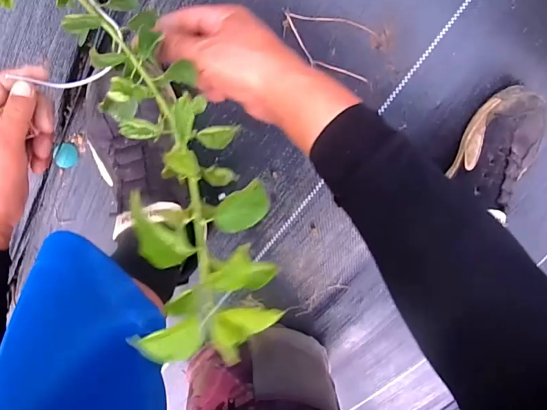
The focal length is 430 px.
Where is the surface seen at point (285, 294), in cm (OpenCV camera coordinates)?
(1.8, 13.2, 61.3)

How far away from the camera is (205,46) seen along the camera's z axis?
0.269m

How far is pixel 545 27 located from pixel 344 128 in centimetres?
36.6

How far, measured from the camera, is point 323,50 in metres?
0.407

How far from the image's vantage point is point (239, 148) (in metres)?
0.467

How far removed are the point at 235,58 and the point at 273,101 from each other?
0.123 ft

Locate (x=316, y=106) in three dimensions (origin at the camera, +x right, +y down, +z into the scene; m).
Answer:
(0.027, -0.061, 0.256)

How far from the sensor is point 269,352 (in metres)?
0.593

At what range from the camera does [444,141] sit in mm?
489

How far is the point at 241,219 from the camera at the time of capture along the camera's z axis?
8.36 inches

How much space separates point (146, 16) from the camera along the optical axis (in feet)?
0.858

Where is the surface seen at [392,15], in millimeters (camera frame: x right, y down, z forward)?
(121, -194, 389)

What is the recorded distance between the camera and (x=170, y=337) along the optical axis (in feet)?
0.569

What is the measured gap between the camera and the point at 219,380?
0.558m
